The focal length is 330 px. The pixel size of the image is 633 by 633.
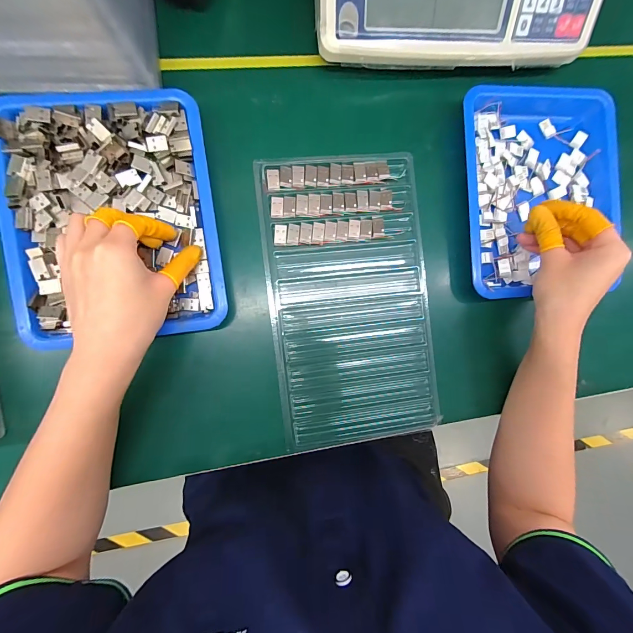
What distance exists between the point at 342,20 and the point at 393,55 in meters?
0.06

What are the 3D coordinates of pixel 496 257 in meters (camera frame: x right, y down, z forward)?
(0.197, -0.063, 0.346)

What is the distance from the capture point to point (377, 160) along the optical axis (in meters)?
0.34

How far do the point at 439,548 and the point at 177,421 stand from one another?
0.26m

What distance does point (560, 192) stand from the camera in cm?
35.1

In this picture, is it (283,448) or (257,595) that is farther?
(283,448)

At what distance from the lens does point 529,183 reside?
0.35 metres

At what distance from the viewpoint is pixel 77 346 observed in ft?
0.84

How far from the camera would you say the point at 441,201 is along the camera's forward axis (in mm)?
347

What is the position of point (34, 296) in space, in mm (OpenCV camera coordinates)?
(-242, -16, 303)

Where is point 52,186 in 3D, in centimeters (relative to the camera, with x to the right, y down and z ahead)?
(-22.7, -11.2, 30.6)

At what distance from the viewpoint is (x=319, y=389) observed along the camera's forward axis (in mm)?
336

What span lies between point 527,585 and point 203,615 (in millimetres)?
229

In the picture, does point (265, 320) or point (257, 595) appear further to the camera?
point (265, 320)

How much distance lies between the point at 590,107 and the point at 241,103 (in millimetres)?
372

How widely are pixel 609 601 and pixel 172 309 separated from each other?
0.42 m

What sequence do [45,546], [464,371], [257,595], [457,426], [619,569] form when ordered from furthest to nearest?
[619,569] > [457,426] > [464,371] > [45,546] > [257,595]

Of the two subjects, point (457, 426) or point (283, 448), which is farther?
point (457, 426)

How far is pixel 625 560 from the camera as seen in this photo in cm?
146.3

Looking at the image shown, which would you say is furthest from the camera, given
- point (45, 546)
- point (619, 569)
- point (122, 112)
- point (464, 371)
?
point (619, 569)

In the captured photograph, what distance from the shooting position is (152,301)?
0.27 meters

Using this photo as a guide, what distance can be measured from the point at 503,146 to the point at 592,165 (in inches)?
4.32

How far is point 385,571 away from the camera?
8.25 inches
